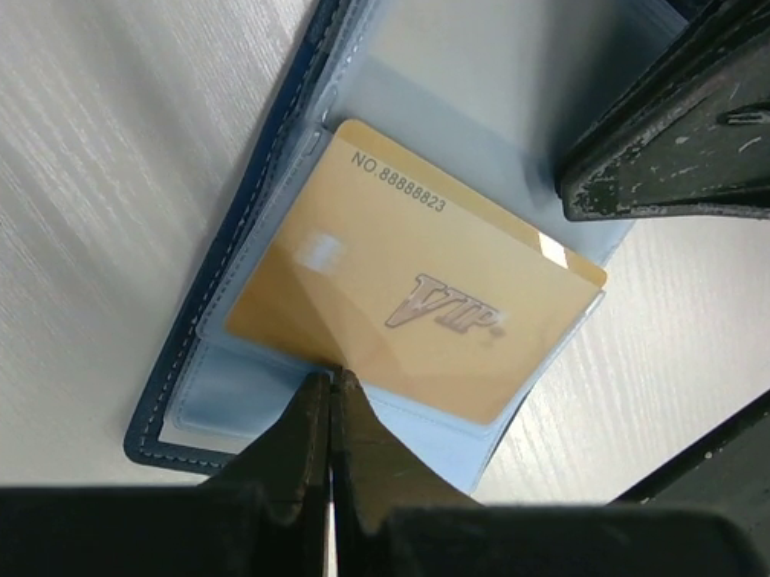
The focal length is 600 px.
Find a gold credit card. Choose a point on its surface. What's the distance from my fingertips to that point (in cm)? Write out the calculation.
Where the fingertips would meet: pixel (330, 386), depth ≈ 14.9 cm
Gold credit card: pixel (396, 277), depth ≈ 13.7 cm
Ahead = object depth - fingertip depth = 13.7 - 14.9 = -1.2 cm
Right of the fingertips ≈ 1.5 cm
Down from the fingertips ≈ -2.7 cm
Distance = √(ahead² + right² + down²) = √((-1.2)² + 1.5² + (-2.7)²) = 3.3 cm
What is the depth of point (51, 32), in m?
0.102
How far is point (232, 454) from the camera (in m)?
0.149
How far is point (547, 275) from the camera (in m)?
0.148
